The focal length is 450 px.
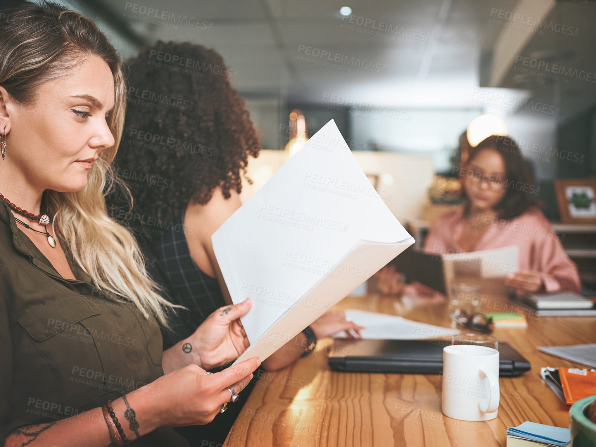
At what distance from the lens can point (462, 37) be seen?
12.3 ft

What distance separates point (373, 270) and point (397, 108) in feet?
14.1

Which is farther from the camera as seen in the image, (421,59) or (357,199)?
(421,59)

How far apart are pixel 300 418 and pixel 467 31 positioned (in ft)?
12.3

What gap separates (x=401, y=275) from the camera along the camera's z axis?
253 centimetres

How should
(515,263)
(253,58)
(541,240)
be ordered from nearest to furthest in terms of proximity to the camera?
(515,263) → (541,240) → (253,58)

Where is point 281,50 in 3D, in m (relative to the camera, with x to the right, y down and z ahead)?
(-0.15, -1.56, 4.03)

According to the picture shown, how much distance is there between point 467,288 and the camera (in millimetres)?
1483

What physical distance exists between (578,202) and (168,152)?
365cm

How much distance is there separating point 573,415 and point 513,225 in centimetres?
255

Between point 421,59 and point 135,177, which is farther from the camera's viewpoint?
point 421,59

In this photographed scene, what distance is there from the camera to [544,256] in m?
2.62

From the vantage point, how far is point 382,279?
221 cm

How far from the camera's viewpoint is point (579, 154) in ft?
13.3

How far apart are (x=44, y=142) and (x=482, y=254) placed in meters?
1.53

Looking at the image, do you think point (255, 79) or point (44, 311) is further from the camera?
point (255, 79)

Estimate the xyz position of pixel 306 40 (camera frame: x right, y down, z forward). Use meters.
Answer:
(0.07, -1.59, 3.88)

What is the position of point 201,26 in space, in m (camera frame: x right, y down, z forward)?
(-0.78, -1.59, 3.61)

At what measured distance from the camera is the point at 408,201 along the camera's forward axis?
14.4 feet

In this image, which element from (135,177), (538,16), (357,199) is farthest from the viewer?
(538,16)

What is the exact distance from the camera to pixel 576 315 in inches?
59.6

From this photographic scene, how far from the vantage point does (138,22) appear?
3381 mm

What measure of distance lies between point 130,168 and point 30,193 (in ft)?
1.27
